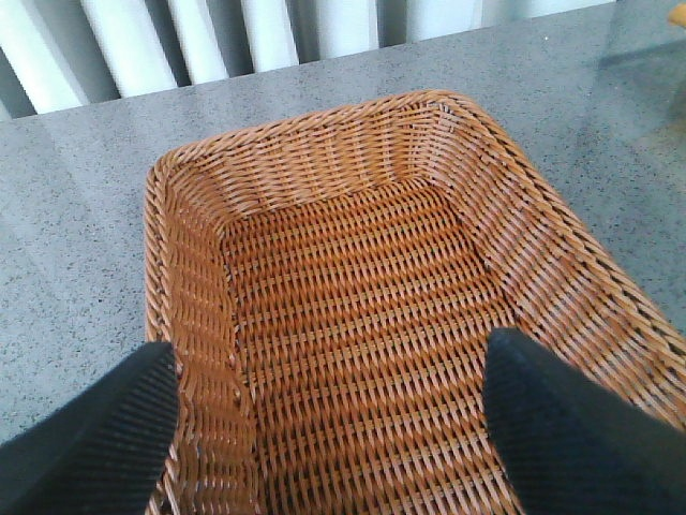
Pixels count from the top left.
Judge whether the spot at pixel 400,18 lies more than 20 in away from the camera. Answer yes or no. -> yes
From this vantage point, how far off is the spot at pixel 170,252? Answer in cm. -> 32.2
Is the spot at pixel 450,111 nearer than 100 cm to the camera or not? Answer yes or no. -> yes
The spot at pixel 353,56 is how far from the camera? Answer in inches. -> 23.4
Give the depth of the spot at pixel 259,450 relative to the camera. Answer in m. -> 0.283
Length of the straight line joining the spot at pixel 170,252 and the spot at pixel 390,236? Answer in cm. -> 15.1
